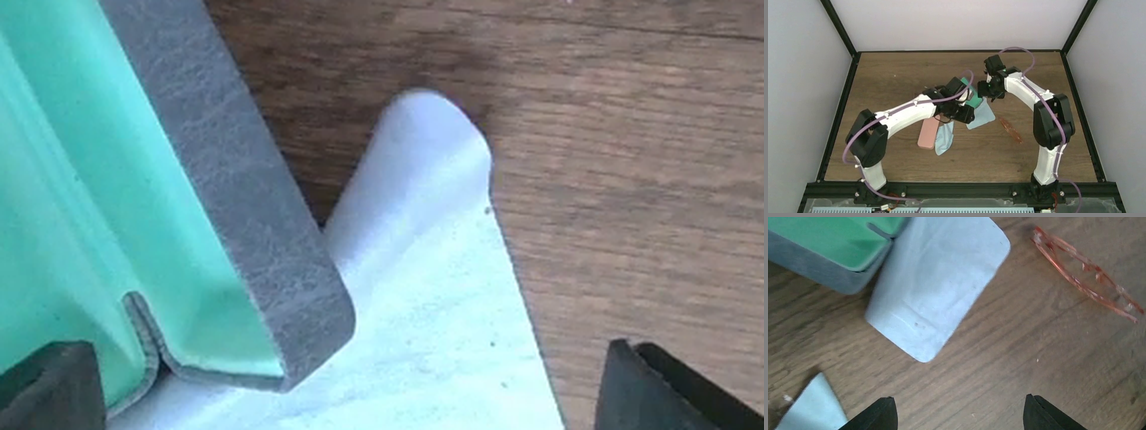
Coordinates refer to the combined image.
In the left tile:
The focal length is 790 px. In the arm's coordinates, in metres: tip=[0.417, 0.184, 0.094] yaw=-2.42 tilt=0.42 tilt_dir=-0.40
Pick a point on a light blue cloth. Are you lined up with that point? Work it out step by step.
Light blue cloth: at (383, 428)
Spot straight below the gripper: (413, 251)
Error right in the image ≈ -0.007 m
Error up in the image ≈ -0.044 m
Image right, in the arm's axes = (cos(yaw), sin(yaw)) = (cos(-2.42), sin(-2.42)) = (-0.751, -0.661)
Image up, in the arm's axes = (-sin(yaw), cos(yaw)) = (0.661, -0.751)
Move = error right · image right + error up · image up = -0.007 · (-0.751, -0.661) + (-0.044) · (0.661, -0.751) = (-0.024, 0.038) m
Target = tip + move = (0.417, 0.184) + (-0.024, 0.038) = (0.393, 0.222) m
Distance to move = √((-0.024)² + 0.038²) = 0.045 m
Lined up (within 0.02 m)? 0.045 ≥ 0.02, so no
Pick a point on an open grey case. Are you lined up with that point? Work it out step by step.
Open grey case: at (201, 107)
Spot straight below the gripper: (413, 251)
Error right in the image ≈ -0.028 m
Error up in the image ≈ 0.031 m
Image right, in the arm's axes = (cos(yaw), sin(yaw)) = (cos(-2.42), sin(-2.42)) = (-0.751, -0.661)
Image up, in the arm's axes = (-sin(yaw), cos(yaw)) = (0.661, -0.751)
Move = error right · image right + error up · image up = -0.028 · (-0.751, -0.661) + 0.031 · (0.661, -0.751) = (0.042, -0.005) m
Target = tip + move = (0.417, 0.184) + (0.042, -0.005) = (0.459, 0.179) m
Distance to move = √(0.042² + (-0.005)²) = 0.042 m
Lined up (within 0.02 m)? 0.042 ≥ 0.02, so no
